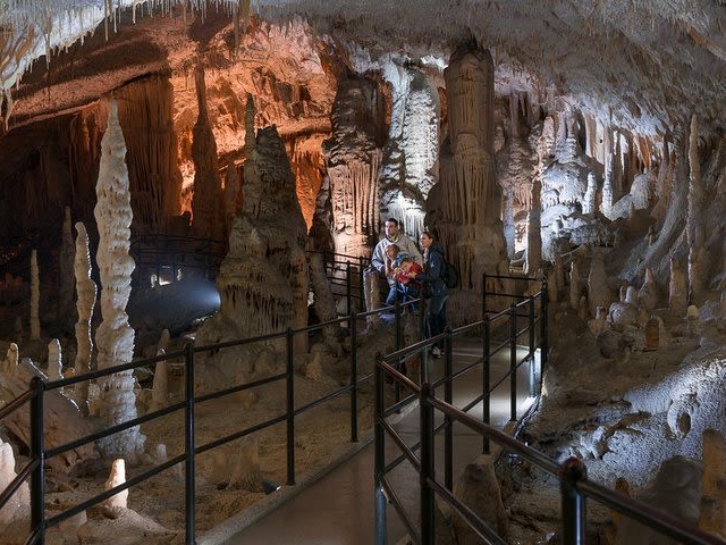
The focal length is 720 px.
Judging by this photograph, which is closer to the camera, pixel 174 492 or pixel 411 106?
pixel 174 492

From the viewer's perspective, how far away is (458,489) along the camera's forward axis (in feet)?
13.5

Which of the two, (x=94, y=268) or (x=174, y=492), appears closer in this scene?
(x=174, y=492)

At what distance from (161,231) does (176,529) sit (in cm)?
1629

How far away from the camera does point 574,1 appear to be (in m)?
10.2

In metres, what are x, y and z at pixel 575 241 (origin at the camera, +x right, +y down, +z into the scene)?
(5.57, -0.82, 18.71)

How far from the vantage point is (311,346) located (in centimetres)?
1218

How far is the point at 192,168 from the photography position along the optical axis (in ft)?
76.9

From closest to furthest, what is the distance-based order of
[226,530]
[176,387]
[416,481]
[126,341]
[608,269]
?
[226,530]
[416,481]
[126,341]
[176,387]
[608,269]

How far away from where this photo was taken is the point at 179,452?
821 cm

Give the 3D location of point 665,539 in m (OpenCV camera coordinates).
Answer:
(1.43, 1.26, 3.37)

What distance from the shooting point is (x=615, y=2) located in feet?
31.9

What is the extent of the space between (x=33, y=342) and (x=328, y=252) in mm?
6666

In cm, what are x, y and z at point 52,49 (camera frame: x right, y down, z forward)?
(-426, -306, 994)

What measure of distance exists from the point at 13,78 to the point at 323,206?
1120 cm

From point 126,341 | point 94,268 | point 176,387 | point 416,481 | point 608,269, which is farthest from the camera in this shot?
point 94,268

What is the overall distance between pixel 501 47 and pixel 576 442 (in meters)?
9.48

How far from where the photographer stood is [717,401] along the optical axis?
635cm

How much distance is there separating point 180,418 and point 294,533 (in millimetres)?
6391

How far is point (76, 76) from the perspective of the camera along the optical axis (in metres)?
16.5

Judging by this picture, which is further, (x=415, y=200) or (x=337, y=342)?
(x=415, y=200)

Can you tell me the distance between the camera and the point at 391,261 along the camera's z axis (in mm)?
9096

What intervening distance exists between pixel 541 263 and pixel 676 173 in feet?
11.9
